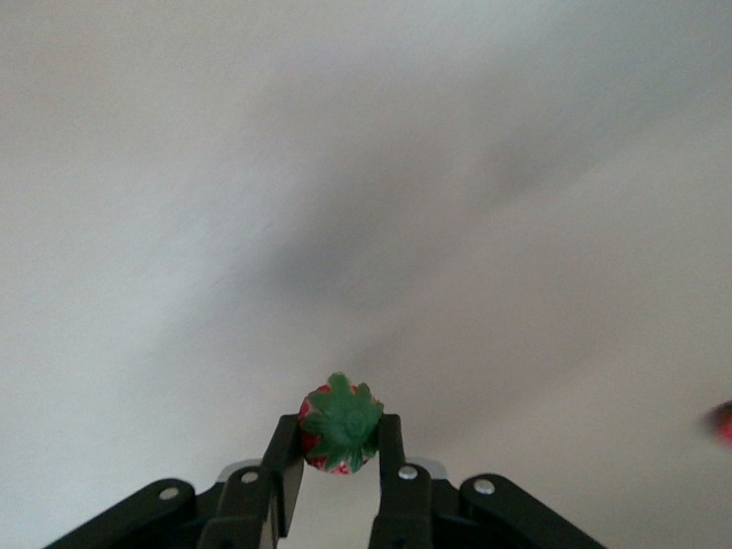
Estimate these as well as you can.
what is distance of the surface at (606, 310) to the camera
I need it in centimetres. 28.0 centimetres
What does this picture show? It shows a black robotic gripper holding a strawberry by its sides in front of a plain pale background.
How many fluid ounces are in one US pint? 16 fluid ounces
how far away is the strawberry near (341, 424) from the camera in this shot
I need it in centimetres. 14.4 centimetres
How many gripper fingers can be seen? Two fingers
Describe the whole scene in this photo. A black two-fingered gripper reaches up from the bottom of the view, holding a red strawberry with a green leafy top between its fingertips. Behind it is a plain, pale grey surface with soft shadows across it. At the right edge, a blurry red and dark object is partly in view.
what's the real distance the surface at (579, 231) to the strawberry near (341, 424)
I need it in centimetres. 18.9 centimetres
